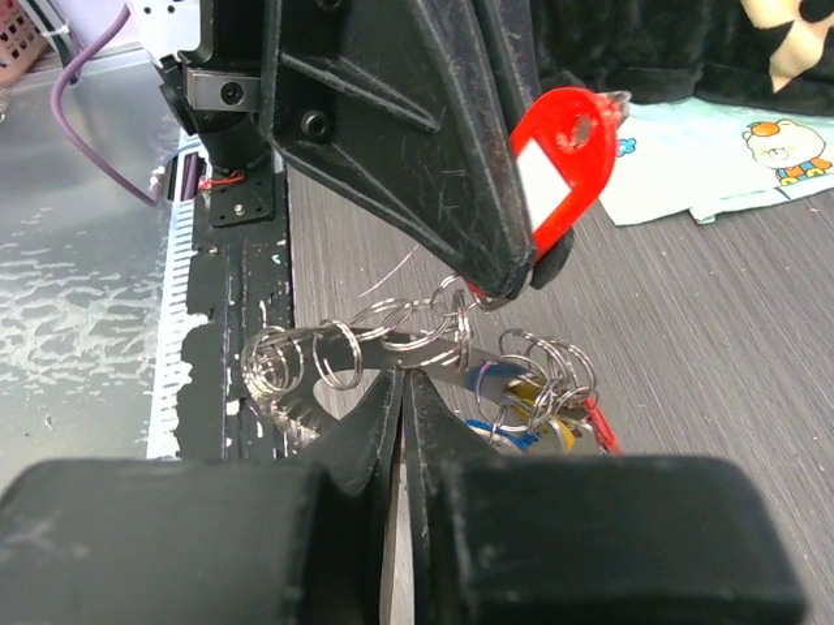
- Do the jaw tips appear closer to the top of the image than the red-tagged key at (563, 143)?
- No.
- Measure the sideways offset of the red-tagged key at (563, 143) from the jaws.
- Right 2.9 cm.
